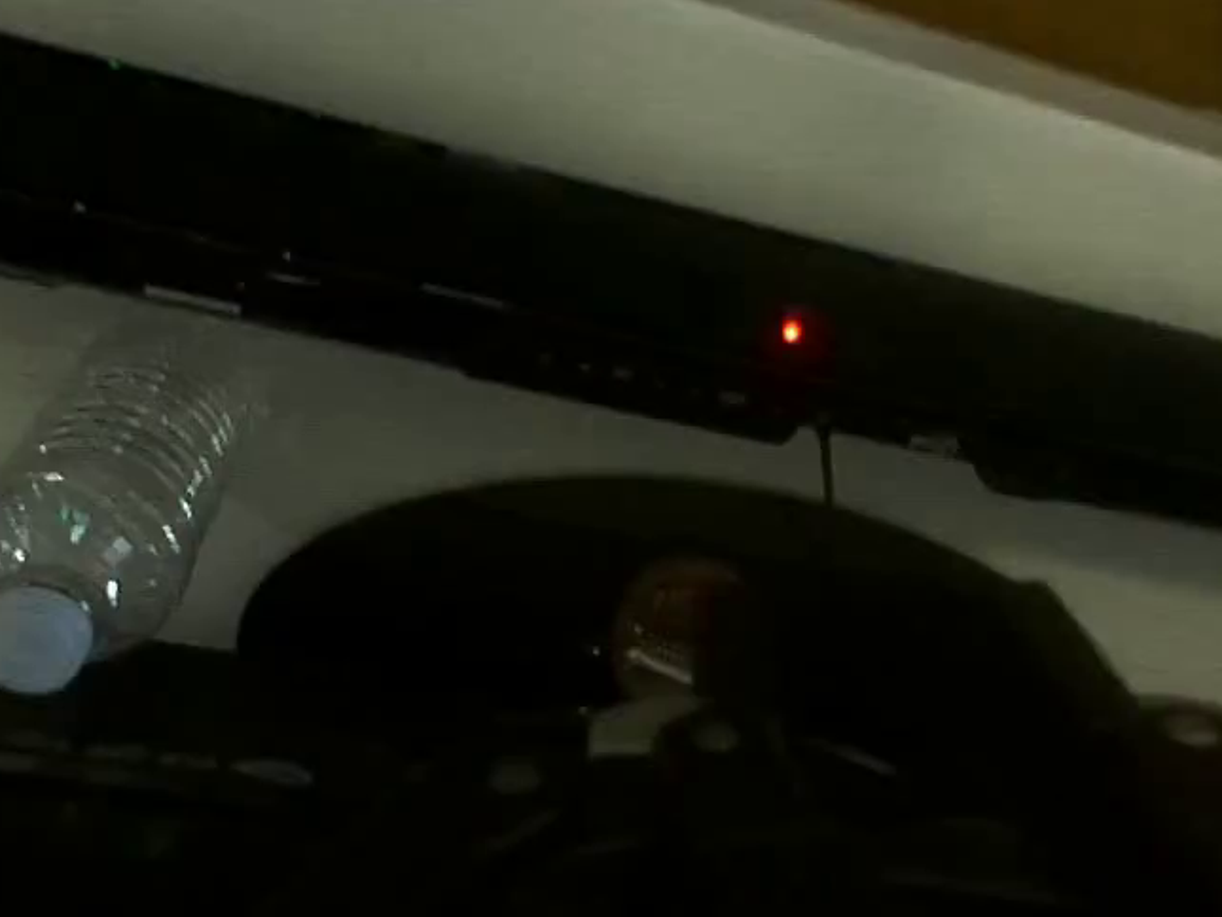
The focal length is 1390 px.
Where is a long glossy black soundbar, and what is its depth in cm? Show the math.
Pixel: (470, 251)
Edge pixels: (595, 402), (644, 200)
Apparent size = sqrt((644 - 595)**2 + (402 - 200)**2) = 208 px
True size ~ 7.2 cm
Distance from the camera = focal length * true size / apparent size = 1390 * 7.2 / 208 = 48.1 cm
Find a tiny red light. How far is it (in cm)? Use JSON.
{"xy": [790, 332], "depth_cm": 47.4}
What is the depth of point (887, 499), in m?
0.595
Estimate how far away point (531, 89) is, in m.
0.502
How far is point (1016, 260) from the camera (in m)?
0.545
